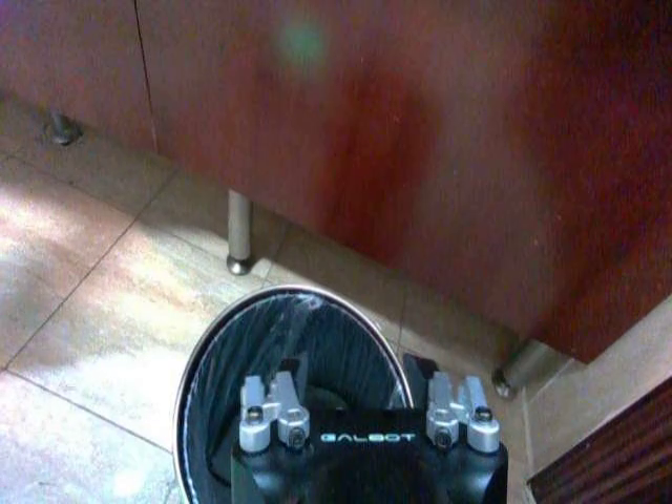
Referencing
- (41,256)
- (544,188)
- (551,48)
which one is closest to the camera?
(551,48)

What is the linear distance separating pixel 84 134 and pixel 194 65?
0.56 m

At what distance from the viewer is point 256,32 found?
434 millimetres

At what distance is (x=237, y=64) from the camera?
46.4cm

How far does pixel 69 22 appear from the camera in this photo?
50.0cm

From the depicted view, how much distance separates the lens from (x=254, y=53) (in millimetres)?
449

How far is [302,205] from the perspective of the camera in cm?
55.1

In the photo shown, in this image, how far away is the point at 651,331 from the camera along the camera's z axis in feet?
1.59

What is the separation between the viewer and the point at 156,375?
0.59m

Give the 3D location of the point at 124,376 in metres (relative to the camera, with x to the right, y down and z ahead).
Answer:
(-0.360, 0.149, 0.575)

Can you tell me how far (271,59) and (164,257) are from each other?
1.413 feet

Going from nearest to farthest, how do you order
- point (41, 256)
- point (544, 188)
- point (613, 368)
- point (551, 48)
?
point (551, 48) → point (544, 188) → point (613, 368) → point (41, 256)

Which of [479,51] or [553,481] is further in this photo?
[553,481]

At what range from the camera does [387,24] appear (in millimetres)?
391

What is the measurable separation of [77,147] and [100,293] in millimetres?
354

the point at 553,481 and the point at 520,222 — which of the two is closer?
the point at 520,222

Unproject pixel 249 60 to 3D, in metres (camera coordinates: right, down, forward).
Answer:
(-0.118, -0.199, 0.456)

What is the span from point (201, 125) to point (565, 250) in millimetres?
549

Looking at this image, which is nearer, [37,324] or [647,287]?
[647,287]

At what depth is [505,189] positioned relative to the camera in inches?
17.74

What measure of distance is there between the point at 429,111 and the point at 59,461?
63.3cm

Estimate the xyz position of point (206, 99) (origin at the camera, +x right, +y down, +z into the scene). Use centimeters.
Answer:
(-19.4, -17.7, 50.3)

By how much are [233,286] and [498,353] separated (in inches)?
23.79
